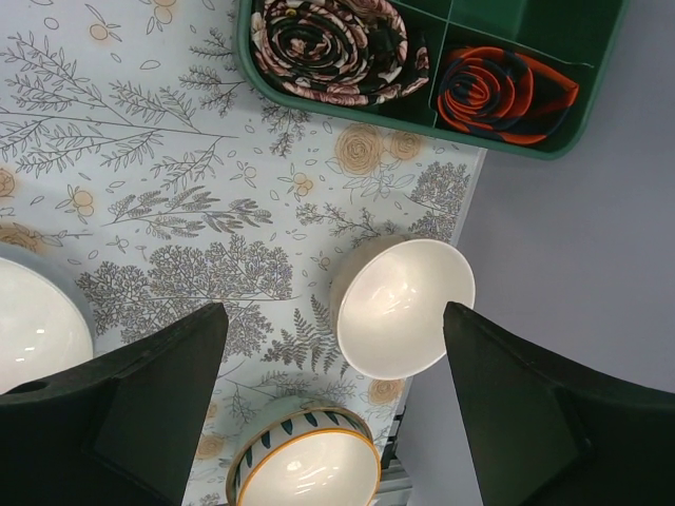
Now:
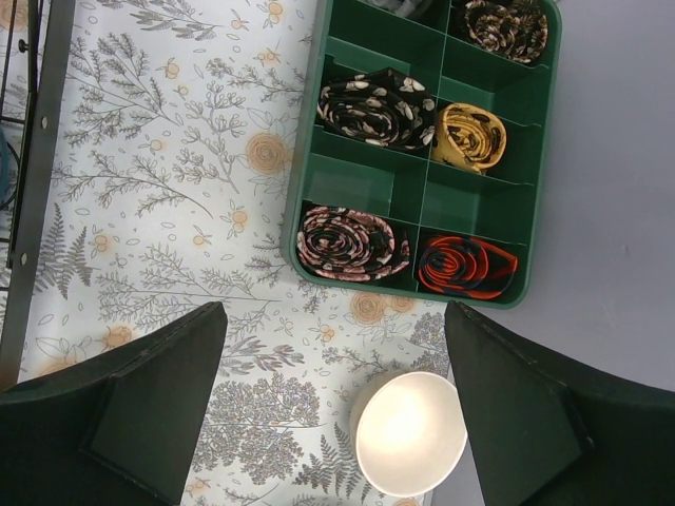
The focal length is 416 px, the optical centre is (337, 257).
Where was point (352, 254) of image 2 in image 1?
[342, 67]
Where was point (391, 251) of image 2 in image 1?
[402, 62]
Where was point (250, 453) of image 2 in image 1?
hidden
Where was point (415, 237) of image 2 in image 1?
[438, 42]
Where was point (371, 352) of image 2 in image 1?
[361, 211]
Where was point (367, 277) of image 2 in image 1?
[364, 100]
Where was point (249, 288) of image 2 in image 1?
[189, 116]
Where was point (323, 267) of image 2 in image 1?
[296, 81]
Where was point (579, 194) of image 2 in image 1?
out of view
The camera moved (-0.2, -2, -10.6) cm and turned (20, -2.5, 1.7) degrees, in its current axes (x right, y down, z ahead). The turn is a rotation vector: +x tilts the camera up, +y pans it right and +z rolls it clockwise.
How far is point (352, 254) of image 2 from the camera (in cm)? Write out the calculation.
In image 1: (342, 67)
Lens distortion: small
Corrected for the turn = (342, 67) rotated by (-20, 2.5, -1.7) degrees = (356, 223)
Shift in y = 223 - 254 = -31 px
Pixels from centre = 223 - 257 = -34 px
Depth = (focal length × move down - pixels from centre × move ahead) / shift = (416 × (-2) - (-34) × (-10.6)) / (-31) = (-832 - 360.4) / (-31) = -1192.4 / (-31) = 38.5 cm
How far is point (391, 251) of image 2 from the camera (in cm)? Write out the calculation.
In image 1: (402, 62)
Lens distortion: small
Corrected for the turn = (402, 62) rotated by (-20, 2.5, -1.7) degrees = (411, 217)
Shift in y = 217 - 251 = -34 px
Pixels from centre = 217 - 257 = -40 px
Depth = (focal length × move down - pixels from centre × move ahead) / shift = (416 × (-2) - (-40) × (-10.6)) / (-34) = (-832 - 424) / (-34) = -1256 / (-34) = 36.9 cm
